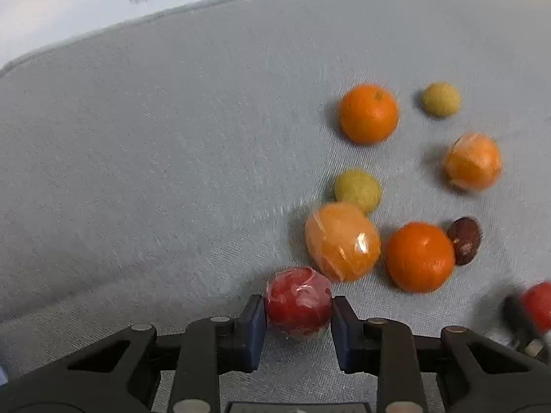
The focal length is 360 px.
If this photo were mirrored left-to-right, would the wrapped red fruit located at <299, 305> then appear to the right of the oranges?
yes
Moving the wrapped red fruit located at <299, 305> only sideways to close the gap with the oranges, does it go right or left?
right
